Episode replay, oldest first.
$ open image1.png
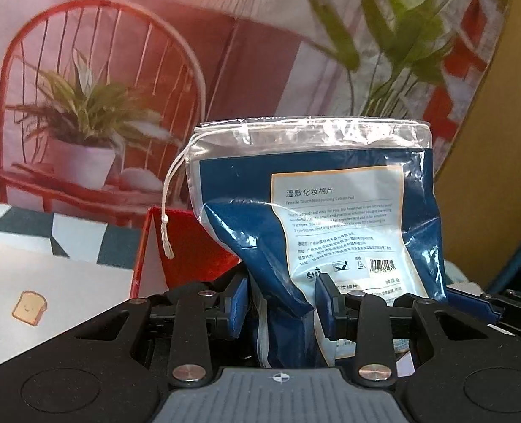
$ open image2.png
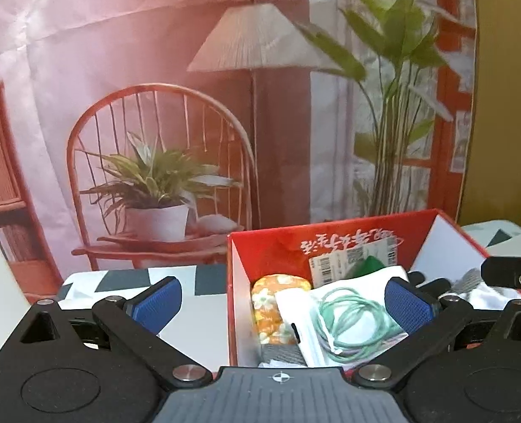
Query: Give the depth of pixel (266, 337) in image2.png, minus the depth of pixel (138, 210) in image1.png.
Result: -0.226 m
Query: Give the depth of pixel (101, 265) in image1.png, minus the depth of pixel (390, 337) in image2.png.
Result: 0.092 m
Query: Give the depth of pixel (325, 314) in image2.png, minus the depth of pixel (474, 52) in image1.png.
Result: -0.135 m
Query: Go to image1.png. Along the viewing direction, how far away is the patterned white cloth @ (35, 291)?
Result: ~0.286 m
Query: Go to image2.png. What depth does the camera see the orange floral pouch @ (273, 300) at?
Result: ~0.355 m
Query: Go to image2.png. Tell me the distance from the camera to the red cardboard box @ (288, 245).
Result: ~0.390 m
